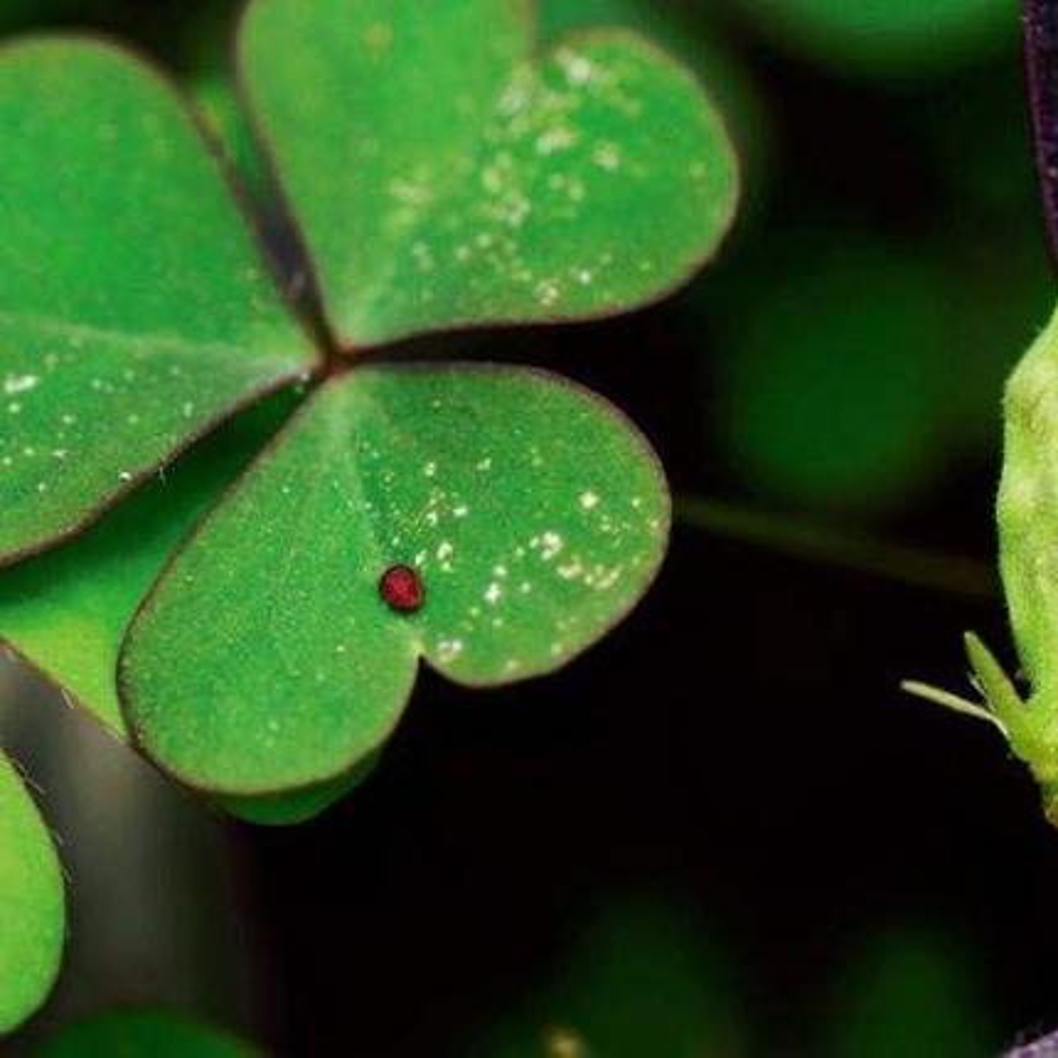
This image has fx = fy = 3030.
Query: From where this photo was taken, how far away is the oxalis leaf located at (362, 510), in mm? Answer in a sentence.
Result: The scene depth at the oxalis leaf located at (362, 510) is 76 mm.
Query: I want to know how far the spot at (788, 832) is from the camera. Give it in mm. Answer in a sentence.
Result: The spot at (788, 832) appears at a camera distance of 96 mm.
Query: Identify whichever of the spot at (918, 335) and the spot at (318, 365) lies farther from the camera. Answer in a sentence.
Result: Of the spot at (918, 335) and the spot at (318, 365), the camera is farther from the spot at (918, 335).
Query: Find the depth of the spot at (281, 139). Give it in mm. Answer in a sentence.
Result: The spot at (281, 139) lies at roughly 82 mm from the camera.
